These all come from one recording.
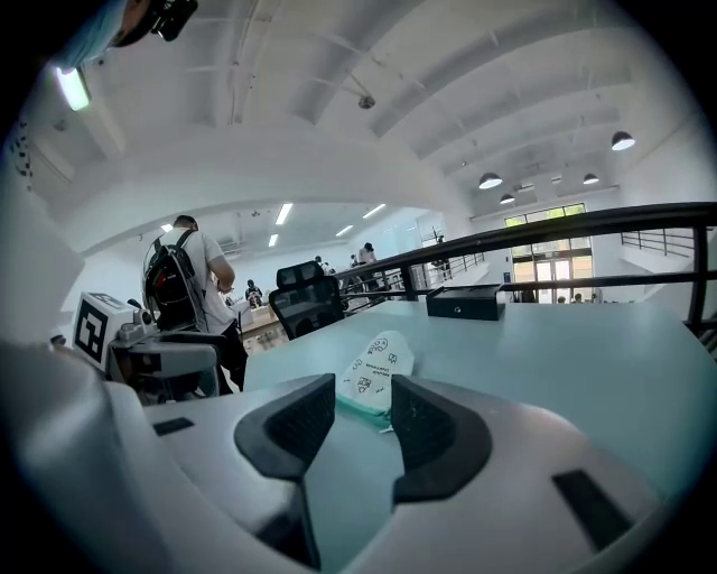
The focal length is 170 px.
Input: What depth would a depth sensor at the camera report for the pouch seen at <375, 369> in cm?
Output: ~31.3 cm
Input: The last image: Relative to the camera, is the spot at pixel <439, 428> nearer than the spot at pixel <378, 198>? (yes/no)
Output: yes
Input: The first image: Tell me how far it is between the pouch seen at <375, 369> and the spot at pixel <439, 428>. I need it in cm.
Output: ~26.8 cm
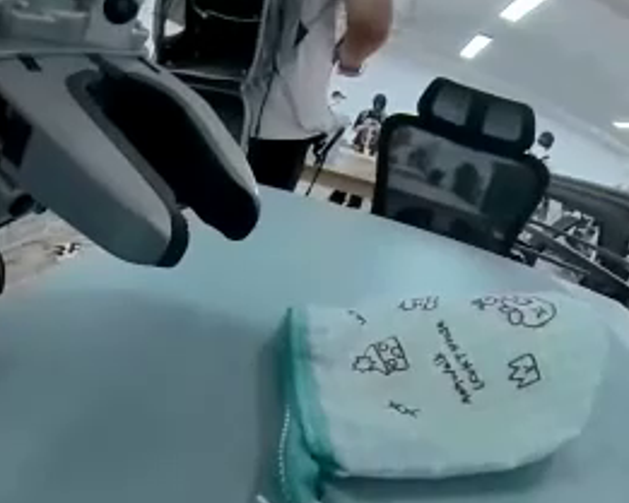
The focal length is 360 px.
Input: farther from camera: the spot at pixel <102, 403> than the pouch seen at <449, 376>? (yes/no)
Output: no
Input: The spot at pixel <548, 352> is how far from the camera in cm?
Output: ~16.4 cm
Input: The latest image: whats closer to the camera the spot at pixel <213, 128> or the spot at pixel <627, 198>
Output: the spot at pixel <213, 128>
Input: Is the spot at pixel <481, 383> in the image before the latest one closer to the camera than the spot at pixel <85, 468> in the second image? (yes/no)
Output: no
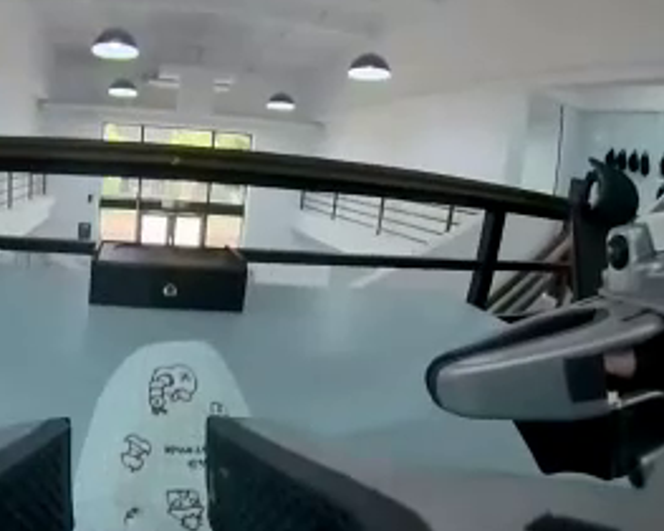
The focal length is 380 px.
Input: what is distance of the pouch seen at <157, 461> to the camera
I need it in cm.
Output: ~21.6 cm
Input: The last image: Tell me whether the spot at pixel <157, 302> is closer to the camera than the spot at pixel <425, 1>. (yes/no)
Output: yes
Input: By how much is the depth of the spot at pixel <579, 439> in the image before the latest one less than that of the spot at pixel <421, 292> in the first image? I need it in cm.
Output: 75.3 cm
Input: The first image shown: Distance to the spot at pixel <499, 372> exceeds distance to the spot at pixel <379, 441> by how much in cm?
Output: ~4.9 cm
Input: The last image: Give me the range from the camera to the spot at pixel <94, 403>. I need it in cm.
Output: ~30.0 cm
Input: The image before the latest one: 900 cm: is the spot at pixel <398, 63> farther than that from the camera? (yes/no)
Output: no
